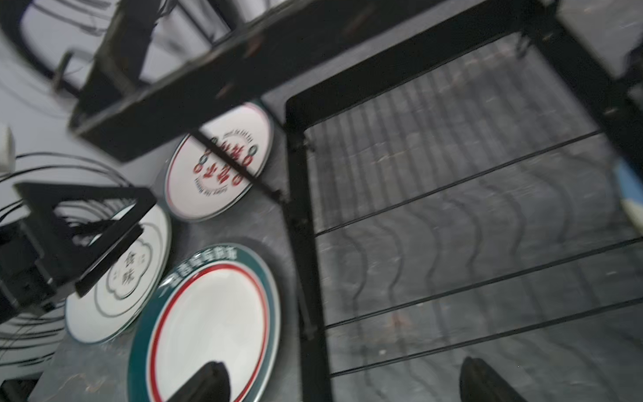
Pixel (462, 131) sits 31.5 cm from the camera.
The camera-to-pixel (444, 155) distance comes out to 31.3 cm.
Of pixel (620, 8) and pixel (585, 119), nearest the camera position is pixel (585, 119).
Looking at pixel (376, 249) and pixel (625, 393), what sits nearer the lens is pixel (625, 393).
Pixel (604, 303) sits 20.5 cm from the camera.
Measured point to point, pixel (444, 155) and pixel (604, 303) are 17.9 cm apart.
